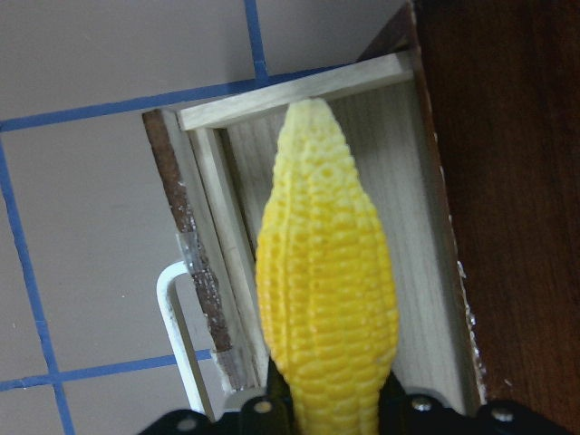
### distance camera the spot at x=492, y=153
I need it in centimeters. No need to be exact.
18 cm

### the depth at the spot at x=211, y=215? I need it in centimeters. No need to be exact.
22 cm

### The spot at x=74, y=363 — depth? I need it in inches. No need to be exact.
16 in

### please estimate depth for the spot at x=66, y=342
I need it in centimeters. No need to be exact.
40 cm

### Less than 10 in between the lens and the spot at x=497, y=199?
yes

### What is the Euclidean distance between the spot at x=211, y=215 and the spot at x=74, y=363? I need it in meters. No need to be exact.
0.29 m

